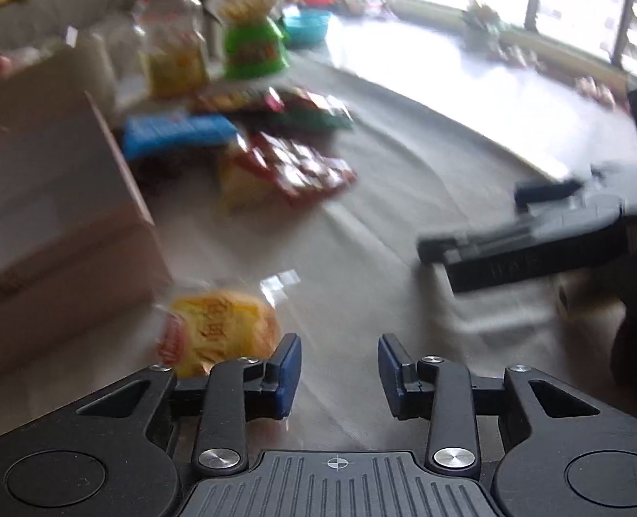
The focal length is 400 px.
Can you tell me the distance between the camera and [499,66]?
2.13 meters

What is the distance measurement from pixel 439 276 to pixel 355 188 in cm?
9.8

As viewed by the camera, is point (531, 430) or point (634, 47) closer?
point (531, 430)

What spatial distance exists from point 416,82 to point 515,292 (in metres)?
1.90

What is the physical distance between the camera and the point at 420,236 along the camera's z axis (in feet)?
0.83

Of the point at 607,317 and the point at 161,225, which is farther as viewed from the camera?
the point at 161,225

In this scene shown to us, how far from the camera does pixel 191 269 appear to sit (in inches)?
9.32

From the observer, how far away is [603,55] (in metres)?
1.90

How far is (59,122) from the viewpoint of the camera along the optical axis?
0.26 metres

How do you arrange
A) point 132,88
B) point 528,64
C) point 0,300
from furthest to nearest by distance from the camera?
point 528,64, point 132,88, point 0,300

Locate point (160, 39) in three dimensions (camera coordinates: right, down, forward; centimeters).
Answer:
(-18.4, -24.8, 38.3)

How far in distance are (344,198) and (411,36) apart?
9.176 ft

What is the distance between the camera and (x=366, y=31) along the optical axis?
8.583ft

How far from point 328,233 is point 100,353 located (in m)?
0.16

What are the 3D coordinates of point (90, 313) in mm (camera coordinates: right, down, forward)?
(-132, 33, 204)

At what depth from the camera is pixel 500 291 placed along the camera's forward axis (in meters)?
0.22

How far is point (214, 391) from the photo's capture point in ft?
0.28

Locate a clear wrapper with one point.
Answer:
(220, 331)
